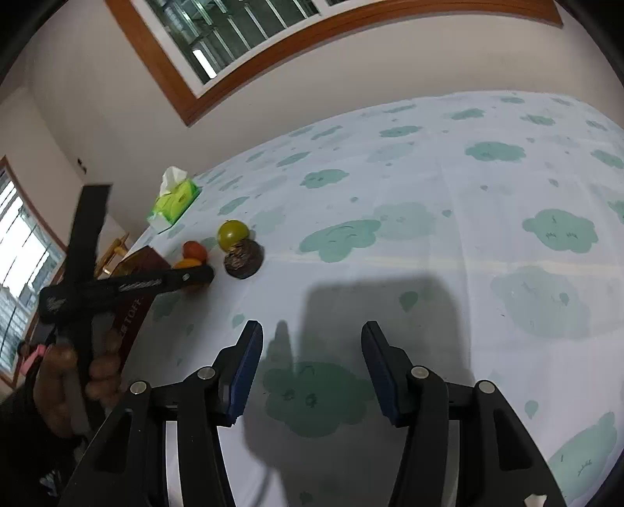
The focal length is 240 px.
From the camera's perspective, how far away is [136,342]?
237mm

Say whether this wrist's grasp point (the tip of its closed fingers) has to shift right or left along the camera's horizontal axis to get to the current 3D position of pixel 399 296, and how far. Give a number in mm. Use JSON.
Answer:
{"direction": "right", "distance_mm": 51}

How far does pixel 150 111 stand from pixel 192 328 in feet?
4.20

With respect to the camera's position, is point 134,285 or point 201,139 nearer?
point 134,285

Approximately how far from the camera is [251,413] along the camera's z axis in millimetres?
122

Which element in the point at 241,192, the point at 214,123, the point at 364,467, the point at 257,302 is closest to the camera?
the point at 364,467

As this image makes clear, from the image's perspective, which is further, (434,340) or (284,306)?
(284,306)

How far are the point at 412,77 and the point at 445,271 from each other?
2.197ft

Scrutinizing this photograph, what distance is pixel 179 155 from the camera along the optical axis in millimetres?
1040

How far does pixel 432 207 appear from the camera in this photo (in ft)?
0.55

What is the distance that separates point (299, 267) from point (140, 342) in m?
0.23

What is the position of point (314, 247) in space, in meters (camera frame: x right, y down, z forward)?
(0.004, -0.015, 0.198)

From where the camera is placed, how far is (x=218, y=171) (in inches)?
25.27

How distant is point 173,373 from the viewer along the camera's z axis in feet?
0.57

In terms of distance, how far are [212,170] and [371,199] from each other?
0.69 metres

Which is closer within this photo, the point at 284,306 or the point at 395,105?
the point at 284,306

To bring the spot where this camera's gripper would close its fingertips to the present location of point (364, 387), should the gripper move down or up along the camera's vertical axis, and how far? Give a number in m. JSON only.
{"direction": "down", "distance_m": 0.025}

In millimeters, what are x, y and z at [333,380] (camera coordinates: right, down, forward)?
(12, 62, 118)

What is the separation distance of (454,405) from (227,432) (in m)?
0.13

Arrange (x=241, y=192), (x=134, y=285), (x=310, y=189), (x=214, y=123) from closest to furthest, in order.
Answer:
1. (x=134, y=285)
2. (x=310, y=189)
3. (x=241, y=192)
4. (x=214, y=123)

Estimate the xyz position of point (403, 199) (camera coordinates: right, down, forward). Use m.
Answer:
(0.079, -0.056, 0.188)

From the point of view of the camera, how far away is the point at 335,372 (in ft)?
0.40

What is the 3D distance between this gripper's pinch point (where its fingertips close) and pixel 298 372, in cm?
2.7

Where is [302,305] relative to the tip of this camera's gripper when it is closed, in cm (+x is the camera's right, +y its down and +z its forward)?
(-0.7, -0.9, 3.3)

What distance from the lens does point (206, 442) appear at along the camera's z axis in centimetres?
4.6

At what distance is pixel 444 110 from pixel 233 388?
1.449ft

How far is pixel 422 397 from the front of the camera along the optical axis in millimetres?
61
